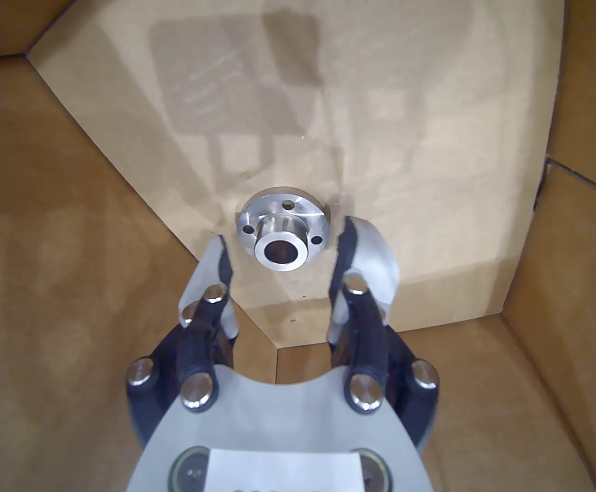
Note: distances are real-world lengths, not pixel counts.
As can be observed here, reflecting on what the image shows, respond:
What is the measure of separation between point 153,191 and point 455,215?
6.91 inches

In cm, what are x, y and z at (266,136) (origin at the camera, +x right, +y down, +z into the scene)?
(-1.1, -4.8, 10.4)

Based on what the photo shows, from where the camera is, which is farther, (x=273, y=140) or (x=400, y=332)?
(x=400, y=332)

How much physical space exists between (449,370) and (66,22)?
313 mm

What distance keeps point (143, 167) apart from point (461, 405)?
267 mm

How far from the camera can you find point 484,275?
154 millimetres

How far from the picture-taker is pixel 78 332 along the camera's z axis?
9.0cm

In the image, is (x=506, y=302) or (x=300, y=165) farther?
(x=506, y=302)

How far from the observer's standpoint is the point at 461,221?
126 millimetres

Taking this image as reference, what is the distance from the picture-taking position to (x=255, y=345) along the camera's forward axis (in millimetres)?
207

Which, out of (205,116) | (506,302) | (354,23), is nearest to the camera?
(354,23)

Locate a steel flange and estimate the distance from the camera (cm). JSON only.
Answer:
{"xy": [279, 225], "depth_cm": 12.0}

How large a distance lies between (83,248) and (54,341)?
0.133ft

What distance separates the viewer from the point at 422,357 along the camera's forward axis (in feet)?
0.613

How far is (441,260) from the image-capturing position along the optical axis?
0.480 feet

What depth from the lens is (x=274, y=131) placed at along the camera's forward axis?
0.336ft

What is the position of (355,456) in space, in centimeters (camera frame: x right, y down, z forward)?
(1.4, 4.6, 4.4)

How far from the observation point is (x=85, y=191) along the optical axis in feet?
0.342
